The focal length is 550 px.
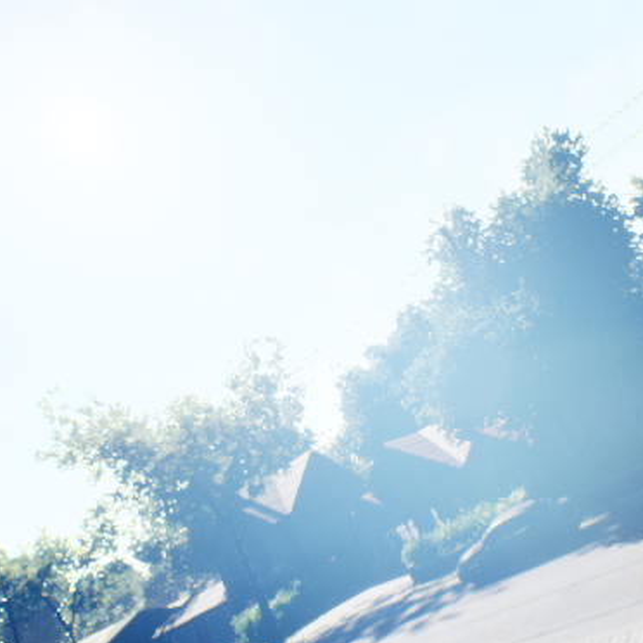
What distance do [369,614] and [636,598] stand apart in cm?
1723

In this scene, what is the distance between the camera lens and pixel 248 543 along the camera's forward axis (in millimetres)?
45463

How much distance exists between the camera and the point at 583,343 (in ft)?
71.9

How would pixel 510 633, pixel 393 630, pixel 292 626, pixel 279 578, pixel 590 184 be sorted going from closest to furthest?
pixel 510 633
pixel 393 630
pixel 590 184
pixel 292 626
pixel 279 578

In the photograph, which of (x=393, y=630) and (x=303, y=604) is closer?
(x=393, y=630)

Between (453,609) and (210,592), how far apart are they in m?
41.4

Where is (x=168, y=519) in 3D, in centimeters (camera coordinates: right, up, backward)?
(-2014, -2665, -7717)

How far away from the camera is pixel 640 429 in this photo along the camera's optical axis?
28.5 meters

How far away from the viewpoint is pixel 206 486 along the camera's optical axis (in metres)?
80.9

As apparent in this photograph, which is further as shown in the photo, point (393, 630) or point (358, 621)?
point (358, 621)

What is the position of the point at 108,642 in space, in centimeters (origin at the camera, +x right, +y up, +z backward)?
(-2195, -3356, -6066)

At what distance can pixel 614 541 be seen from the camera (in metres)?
15.0

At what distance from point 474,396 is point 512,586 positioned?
8.26m

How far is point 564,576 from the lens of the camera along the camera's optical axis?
14419 millimetres

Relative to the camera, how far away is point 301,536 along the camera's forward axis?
144ft

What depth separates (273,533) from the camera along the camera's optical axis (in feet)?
143

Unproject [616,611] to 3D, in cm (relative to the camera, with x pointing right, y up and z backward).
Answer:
(572, -559, -1020)

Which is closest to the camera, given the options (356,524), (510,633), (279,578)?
(510,633)

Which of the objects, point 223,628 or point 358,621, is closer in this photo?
point 358,621

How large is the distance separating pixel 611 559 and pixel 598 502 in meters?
7.92

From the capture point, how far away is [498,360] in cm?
2306

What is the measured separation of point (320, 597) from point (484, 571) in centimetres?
2175

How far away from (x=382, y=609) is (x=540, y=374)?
1251 cm
